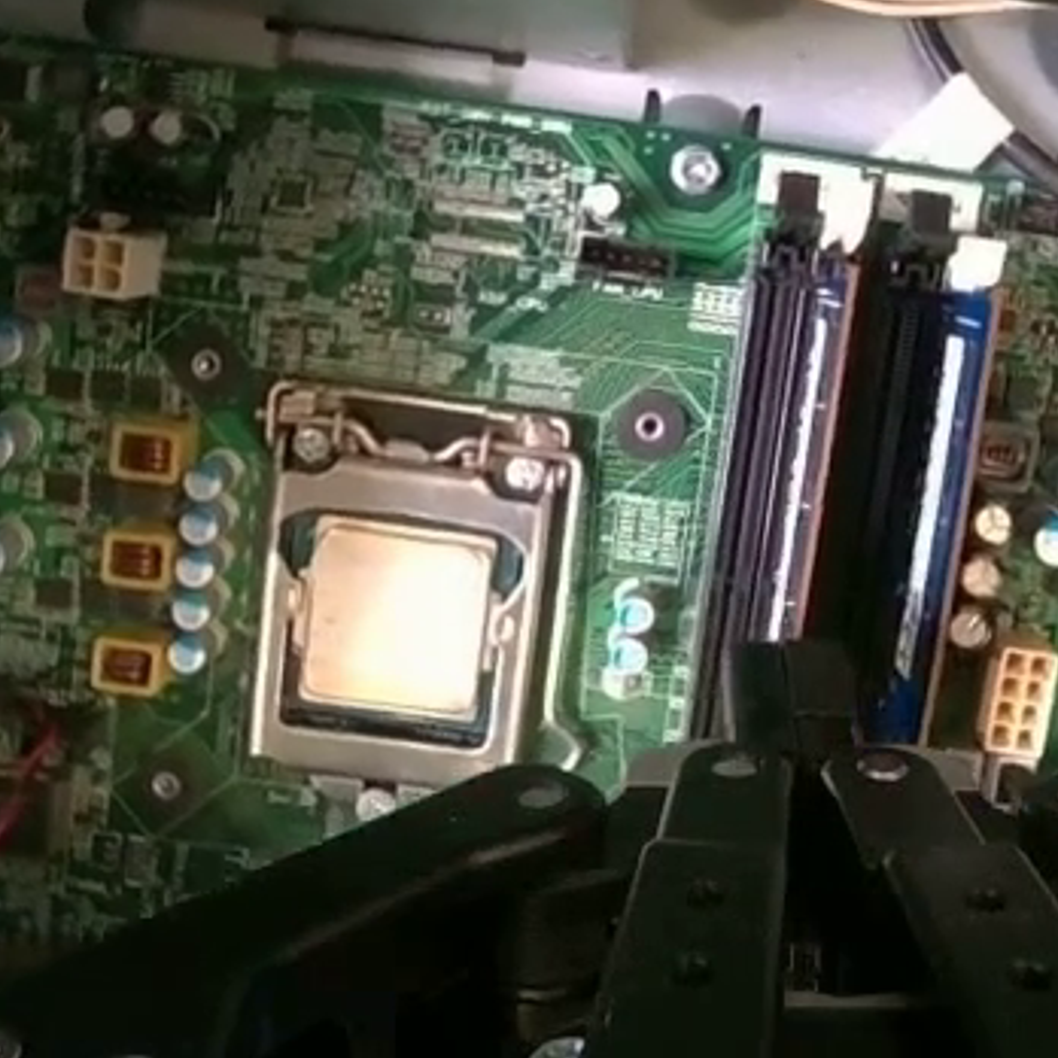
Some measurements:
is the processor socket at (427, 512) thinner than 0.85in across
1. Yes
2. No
2

